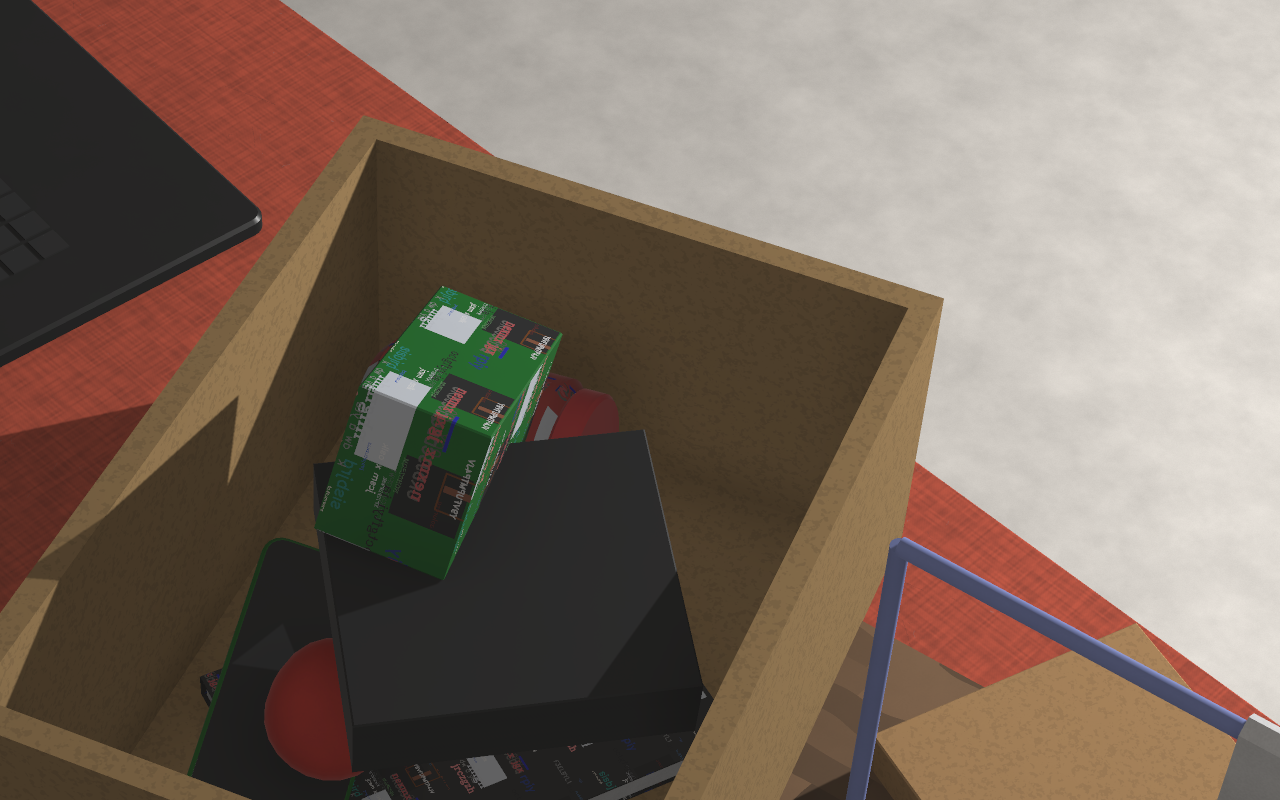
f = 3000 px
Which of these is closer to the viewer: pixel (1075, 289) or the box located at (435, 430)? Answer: the box located at (435, 430)
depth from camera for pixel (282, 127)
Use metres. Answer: 1.71 m
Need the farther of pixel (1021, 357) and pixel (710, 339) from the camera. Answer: pixel (1021, 357)
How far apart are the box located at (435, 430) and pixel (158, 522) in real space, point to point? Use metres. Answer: 0.15 m
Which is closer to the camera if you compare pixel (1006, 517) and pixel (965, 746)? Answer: pixel (965, 746)
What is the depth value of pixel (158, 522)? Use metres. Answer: 1.34 m
